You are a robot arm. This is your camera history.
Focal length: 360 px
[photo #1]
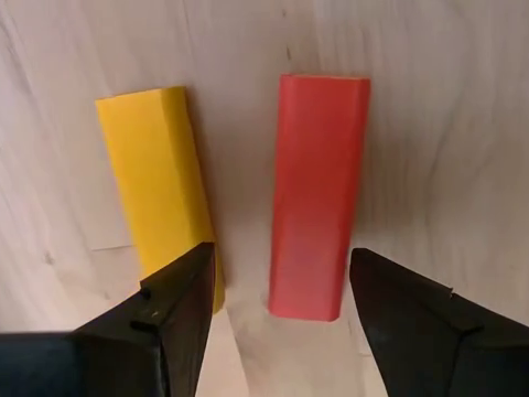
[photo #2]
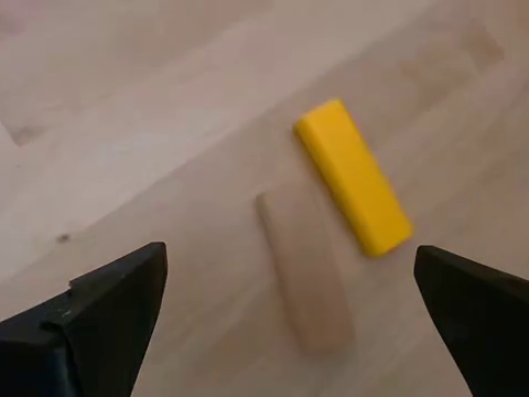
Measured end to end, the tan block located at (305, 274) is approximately 0.084 m.
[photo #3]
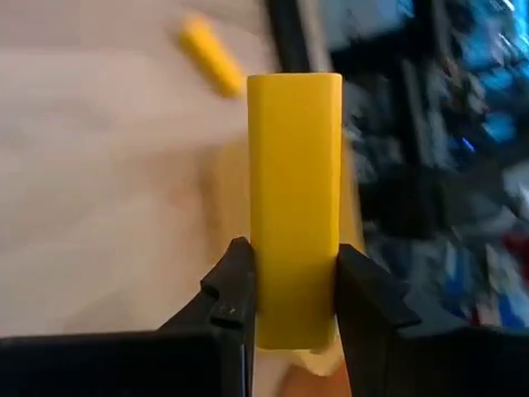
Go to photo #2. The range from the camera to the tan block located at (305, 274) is 0.175 m.
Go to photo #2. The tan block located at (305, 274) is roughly 0.030 m across.
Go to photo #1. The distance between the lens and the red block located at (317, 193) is 0.100 m.
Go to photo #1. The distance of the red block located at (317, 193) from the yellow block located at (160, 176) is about 0.046 m.
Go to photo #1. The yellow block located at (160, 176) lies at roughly 0.106 m from the camera.
